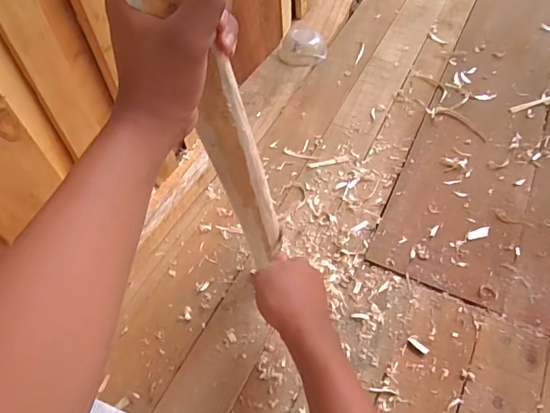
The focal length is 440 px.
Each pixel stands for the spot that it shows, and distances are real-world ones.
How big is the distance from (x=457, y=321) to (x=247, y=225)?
0.309 metres

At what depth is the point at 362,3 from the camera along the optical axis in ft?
3.355

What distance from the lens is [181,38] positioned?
10.74 inches

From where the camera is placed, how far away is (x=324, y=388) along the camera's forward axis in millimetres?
377

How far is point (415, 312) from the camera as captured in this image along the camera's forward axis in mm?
591

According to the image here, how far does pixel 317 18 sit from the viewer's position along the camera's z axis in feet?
3.245

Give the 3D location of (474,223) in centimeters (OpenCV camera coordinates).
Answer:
(29.6, 2.5, 65.8)

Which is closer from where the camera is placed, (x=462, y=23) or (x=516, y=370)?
(x=516, y=370)

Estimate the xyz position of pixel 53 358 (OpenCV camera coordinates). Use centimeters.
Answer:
(-11.1, 7.6, 22.0)

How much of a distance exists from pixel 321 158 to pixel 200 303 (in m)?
0.314

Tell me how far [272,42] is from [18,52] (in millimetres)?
572

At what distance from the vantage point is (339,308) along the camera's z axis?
0.600m

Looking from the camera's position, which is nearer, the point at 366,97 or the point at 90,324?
the point at 90,324

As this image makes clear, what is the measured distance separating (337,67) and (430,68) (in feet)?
0.593

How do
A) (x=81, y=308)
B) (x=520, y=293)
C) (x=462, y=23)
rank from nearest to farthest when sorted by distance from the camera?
(x=81, y=308), (x=520, y=293), (x=462, y=23)

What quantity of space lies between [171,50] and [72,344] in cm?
17.8

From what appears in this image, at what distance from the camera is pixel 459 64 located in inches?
34.30

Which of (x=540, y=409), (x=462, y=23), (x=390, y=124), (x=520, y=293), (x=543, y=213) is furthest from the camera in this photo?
(x=462, y=23)

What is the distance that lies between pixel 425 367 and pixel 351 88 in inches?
20.50

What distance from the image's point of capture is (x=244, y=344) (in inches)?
22.67

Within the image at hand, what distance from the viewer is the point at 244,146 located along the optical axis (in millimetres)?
398

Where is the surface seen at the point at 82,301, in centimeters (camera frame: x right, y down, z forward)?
(-10.4, 5.2, 24.0)
